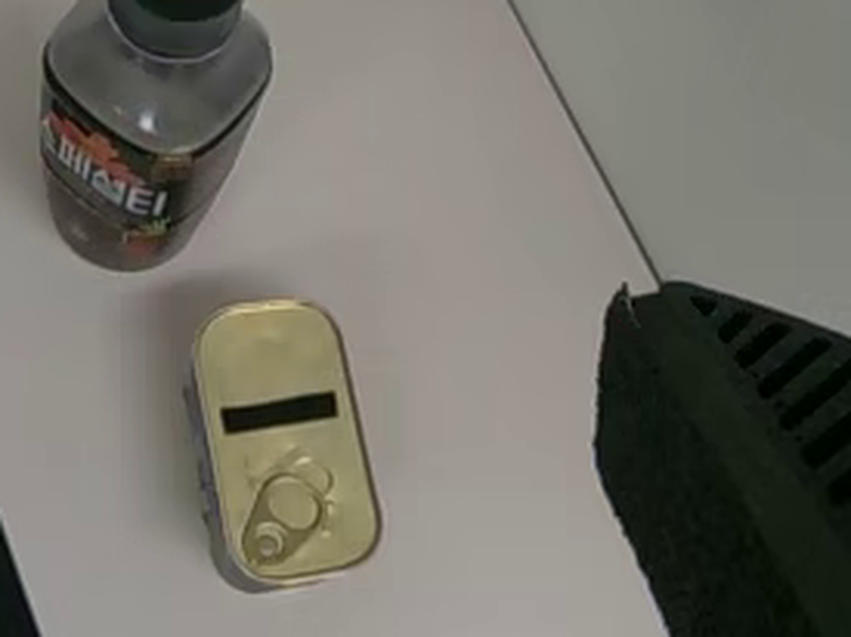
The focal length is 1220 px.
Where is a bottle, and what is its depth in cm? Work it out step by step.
Location: (156, 66)
Endpoints: (47, 42), (243, 141)
Apparent size = √((243 − 47)² + (141 − 42)²) = 220 px
Real size ≈ 7.2 cm
Distance from the camera = focal length × real size ÷ apparent size = 1220 × 7.2 ÷ 220 = 39.9 cm
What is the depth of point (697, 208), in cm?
51.6
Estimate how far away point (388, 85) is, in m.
0.559
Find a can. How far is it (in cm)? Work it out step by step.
Location: (286, 477)
Endpoints: (250, 304), (306, 583)
Apparent size = √((306 − 250)² + (583 − 304)²) = 285 px
Real size ≈ 10.1 cm
Distance from the camera = focal length × real size ÷ apparent size = 1220 × 10.1 ÷ 285 = 43.2 cm
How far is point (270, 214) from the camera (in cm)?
51.9
